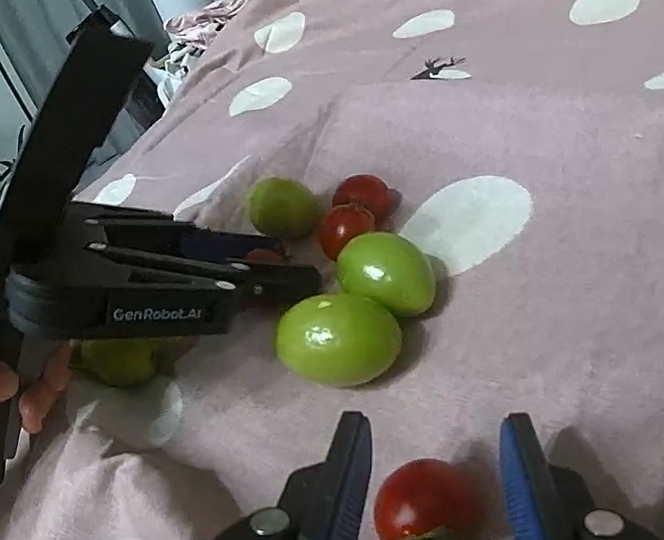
Which lies at a shorter distance from the camera: point <495, 142> or point <343, 49>? Format: JSON -> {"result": "point <495, 142>"}
depth of point <368, 311>
(Unit: cm) Format: JSON -> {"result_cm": 17.9}
From this vantage point, how far off is the red tomato near <424, 508> in cm? Format: JSON -> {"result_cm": 11.2}
